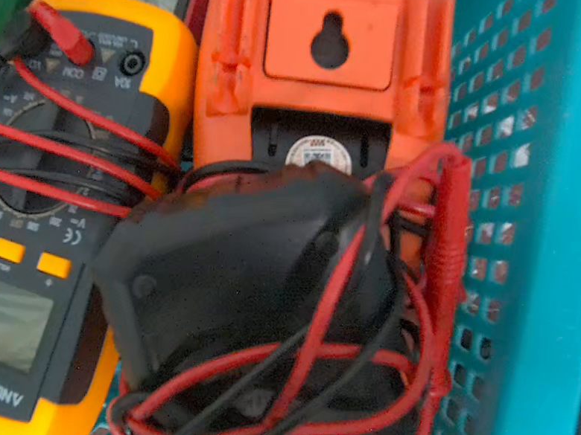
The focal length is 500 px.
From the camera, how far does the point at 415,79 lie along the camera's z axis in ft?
0.515

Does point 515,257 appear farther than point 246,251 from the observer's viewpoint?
Yes

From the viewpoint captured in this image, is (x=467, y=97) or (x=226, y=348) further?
(x=467, y=97)

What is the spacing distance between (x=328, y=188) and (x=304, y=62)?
6.1 cm

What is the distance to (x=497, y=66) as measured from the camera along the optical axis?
0.180 metres

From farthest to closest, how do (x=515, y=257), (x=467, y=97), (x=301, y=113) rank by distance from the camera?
(x=467, y=97) > (x=301, y=113) > (x=515, y=257)

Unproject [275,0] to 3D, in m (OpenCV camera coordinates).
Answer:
(-0.005, -0.064, 0.159)

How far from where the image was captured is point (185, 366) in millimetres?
113

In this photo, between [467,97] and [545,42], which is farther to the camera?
[467,97]

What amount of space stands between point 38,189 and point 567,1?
157 mm

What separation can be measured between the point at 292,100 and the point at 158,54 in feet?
0.157

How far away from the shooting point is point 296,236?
4.31 inches

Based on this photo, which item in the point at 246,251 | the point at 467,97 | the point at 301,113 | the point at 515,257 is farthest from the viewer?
the point at 467,97

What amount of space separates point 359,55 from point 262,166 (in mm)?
44

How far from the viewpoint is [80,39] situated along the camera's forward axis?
161 mm

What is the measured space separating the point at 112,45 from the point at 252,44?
49mm

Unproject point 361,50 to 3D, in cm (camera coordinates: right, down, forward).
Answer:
(2.2, -4.8, 15.9)

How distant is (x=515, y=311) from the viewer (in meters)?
0.133

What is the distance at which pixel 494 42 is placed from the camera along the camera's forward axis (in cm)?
18.5

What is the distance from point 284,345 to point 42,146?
0.321ft

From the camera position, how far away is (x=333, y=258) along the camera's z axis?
10.8cm

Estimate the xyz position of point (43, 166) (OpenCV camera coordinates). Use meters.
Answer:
(-0.078, -0.015, 0.155)

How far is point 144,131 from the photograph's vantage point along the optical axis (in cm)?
16.0
